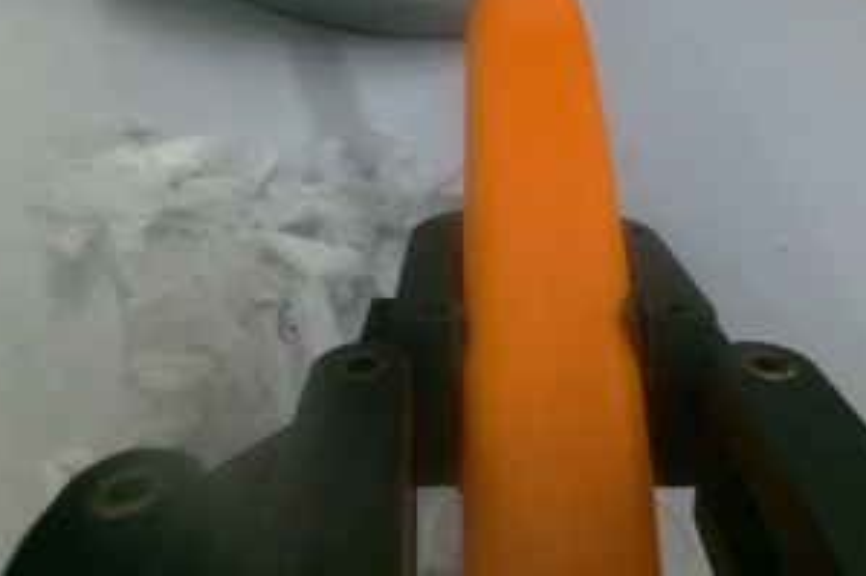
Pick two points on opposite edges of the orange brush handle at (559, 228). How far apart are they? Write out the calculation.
Actual size ≈ 2.1 cm
Edges: (466, 232), (619, 226)
Size in the image = sqrt((619 - 466)^2 + (232 - 226)^2) = 153 px
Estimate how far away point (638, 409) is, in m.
0.08
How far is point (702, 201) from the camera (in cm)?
22.1
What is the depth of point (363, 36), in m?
0.24
